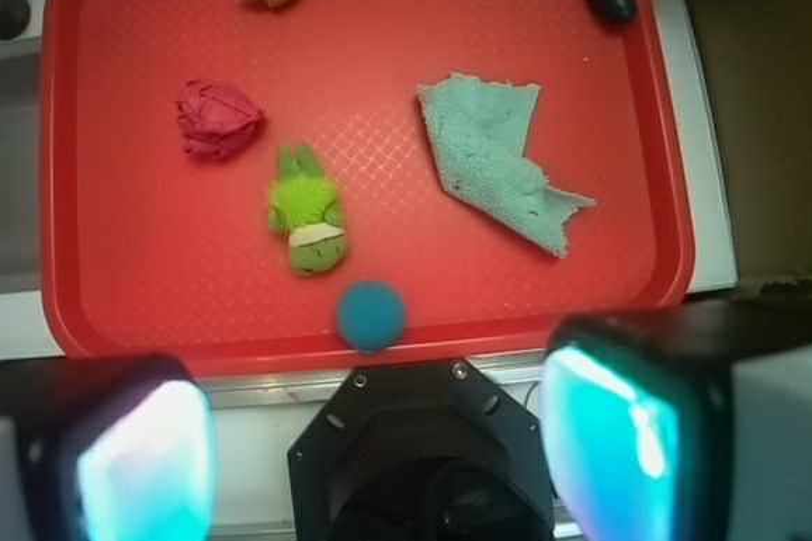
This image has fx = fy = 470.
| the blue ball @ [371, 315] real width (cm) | 4.1 |
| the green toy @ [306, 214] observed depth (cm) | 27.3 |
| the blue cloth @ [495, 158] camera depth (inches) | 11.3 |
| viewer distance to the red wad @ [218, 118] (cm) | 27.4 |
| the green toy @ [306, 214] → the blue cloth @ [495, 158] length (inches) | 4.7 |
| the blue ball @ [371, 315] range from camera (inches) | 10.6 |
